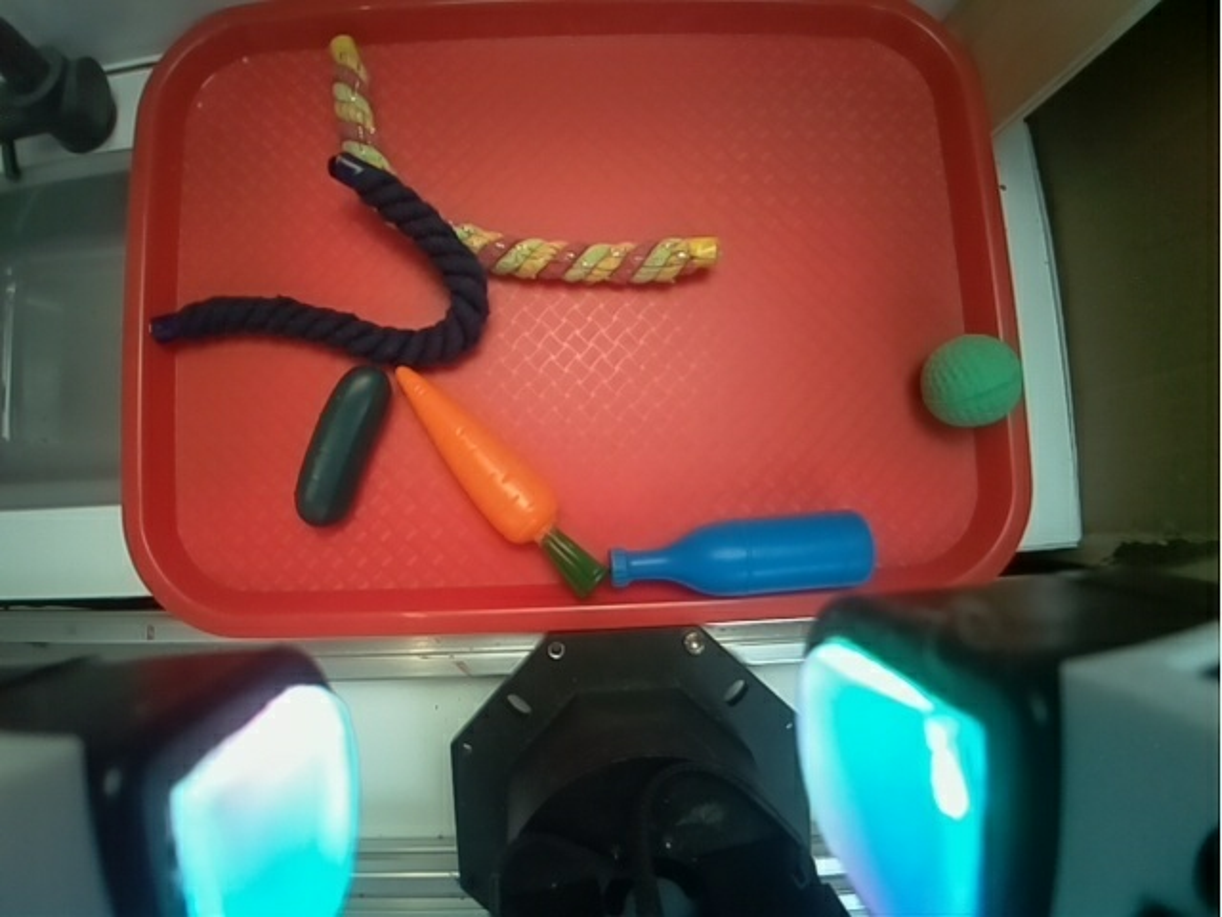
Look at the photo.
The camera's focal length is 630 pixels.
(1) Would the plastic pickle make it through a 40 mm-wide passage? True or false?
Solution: True.
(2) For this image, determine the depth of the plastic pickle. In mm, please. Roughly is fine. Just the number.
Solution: 260
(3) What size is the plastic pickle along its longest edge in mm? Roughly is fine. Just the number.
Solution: 71
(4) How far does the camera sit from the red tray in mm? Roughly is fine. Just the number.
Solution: 296
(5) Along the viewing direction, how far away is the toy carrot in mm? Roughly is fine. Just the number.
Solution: 261
